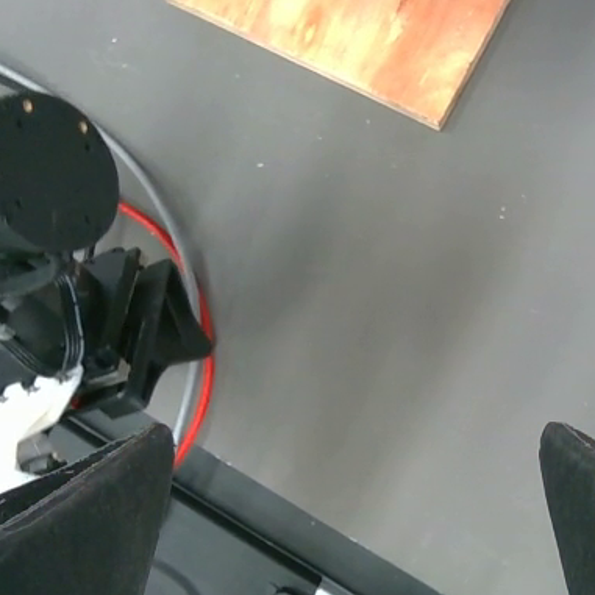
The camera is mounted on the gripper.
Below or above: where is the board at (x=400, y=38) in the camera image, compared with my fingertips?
above
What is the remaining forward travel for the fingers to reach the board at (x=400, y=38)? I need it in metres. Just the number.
0.336
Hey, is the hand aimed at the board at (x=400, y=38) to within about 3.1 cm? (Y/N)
N
